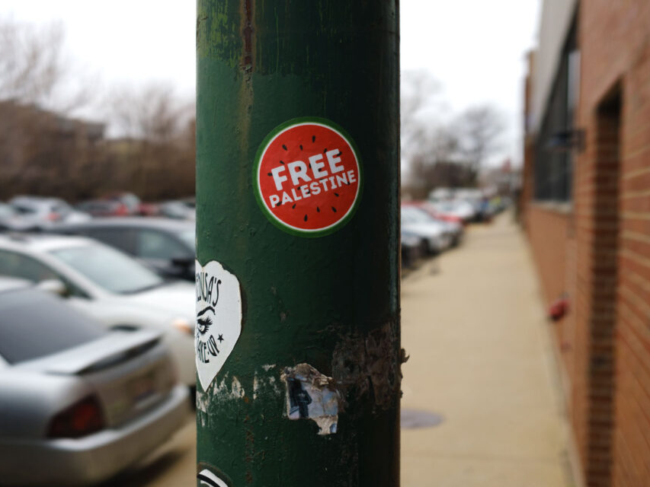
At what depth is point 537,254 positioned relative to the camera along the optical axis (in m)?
16.9

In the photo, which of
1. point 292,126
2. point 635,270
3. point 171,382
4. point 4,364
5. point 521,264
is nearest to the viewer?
point 292,126

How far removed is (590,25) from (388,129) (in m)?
4.70

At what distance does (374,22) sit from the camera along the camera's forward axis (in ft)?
4.91

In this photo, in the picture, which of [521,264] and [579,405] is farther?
[521,264]

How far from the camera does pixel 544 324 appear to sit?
37.7 feet

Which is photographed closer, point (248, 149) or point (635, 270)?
point (248, 149)

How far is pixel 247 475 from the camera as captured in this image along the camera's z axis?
1.52 m

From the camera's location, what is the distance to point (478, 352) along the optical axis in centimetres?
967

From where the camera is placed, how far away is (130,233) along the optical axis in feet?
32.4

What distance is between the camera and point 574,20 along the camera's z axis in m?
8.63

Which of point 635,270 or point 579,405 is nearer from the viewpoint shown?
point 635,270

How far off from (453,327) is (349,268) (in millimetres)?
10202

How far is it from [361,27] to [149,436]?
4364 millimetres

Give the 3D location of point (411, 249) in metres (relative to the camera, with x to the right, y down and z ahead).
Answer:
(2.21, 0.14, 19.39)

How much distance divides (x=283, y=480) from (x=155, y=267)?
836 centimetres

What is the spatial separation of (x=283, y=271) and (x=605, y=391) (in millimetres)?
3824

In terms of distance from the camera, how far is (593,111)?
16.8 feet

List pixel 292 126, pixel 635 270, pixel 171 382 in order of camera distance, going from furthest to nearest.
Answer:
pixel 171 382
pixel 635 270
pixel 292 126

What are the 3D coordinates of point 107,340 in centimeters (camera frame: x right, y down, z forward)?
(-155, 69, 542)

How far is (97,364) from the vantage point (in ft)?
16.0

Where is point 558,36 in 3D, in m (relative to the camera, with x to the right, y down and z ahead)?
(3.19, -2.83, 10.42)

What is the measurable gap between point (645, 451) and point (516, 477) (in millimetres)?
2607
